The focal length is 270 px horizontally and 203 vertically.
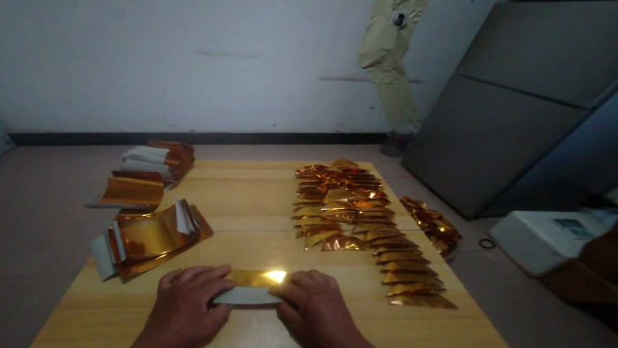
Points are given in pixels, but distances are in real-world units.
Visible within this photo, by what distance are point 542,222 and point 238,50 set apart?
66.50 inches

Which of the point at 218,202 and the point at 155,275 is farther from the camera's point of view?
the point at 218,202

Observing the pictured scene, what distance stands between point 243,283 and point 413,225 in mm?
360

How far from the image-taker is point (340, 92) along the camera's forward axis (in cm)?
160.4

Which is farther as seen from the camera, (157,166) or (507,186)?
(507,186)

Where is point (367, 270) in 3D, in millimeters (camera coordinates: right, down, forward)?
(92, 207, 466)

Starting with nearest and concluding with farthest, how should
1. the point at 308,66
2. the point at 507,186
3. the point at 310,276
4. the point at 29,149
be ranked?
the point at 310,276 → the point at 507,186 → the point at 308,66 → the point at 29,149

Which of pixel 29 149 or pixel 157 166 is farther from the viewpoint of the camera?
pixel 29 149

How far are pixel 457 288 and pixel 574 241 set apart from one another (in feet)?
3.120

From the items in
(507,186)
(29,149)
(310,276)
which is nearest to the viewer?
(310,276)

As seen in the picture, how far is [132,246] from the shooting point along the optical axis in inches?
15.72

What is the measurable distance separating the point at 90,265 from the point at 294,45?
1.473 meters

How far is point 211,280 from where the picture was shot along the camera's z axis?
0.376 meters

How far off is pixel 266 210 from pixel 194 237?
0.516 feet

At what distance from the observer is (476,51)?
3.925ft

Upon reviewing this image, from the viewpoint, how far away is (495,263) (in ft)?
4.021

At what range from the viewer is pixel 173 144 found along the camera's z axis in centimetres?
61.7

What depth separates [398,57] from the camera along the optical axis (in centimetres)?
152.2

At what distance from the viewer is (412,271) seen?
47.9 cm

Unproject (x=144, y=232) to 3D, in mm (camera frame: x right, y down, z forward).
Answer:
(-277, 131, 426)

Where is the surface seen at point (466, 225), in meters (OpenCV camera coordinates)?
(0.739, 0.322, 1.420)

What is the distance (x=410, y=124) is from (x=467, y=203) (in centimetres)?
87.8

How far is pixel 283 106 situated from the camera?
1598 millimetres
